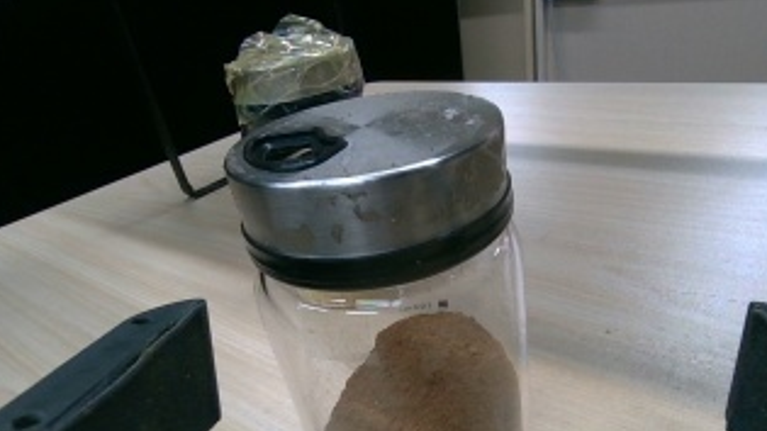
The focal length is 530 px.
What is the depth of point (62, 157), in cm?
90.8
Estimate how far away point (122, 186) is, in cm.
46.4
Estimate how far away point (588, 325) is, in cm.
21.3
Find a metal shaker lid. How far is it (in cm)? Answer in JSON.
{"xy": [368, 181], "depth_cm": 8.3}
